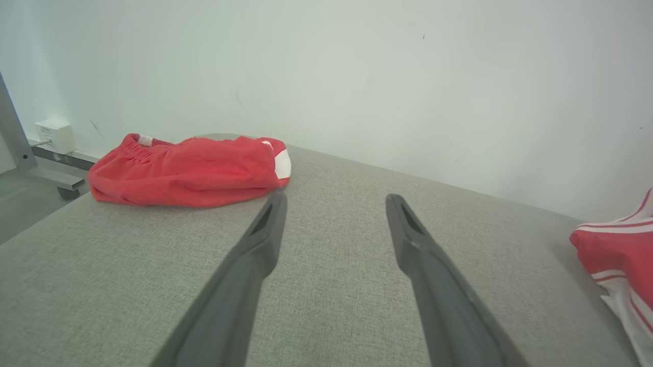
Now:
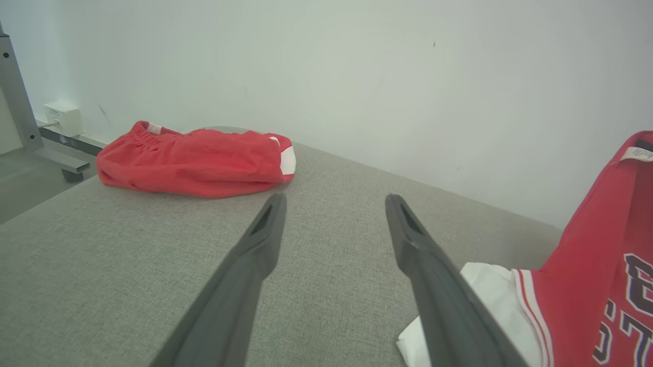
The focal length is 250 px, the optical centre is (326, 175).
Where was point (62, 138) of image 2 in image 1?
[56, 156]
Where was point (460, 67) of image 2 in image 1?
[451, 58]
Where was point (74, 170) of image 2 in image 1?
[70, 187]
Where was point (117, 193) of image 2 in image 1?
[111, 209]
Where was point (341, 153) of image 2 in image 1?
[337, 152]
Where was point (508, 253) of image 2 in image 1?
[512, 243]
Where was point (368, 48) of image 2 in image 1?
[357, 45]
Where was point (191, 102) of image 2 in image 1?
[182, 111]
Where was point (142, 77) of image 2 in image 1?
[131, 89]
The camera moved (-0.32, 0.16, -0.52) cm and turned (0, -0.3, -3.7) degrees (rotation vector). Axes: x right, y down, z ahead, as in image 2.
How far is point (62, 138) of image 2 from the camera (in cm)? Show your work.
In image 1: (56, 156)
Lens distortion: too large to triangulate
Depth by eye ~ 80.6 cm
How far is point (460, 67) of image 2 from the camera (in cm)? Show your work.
In image 1: (451, 58)
Lens distortion: small
With the camera's turn undone = (451, 58) rotated by (0, 0.3, 3.7) degrees = (460, 66)
Disparity in y = 66 - 67 = -1 px, too small to triangulate
Depth by eye ~ 54.2 cm
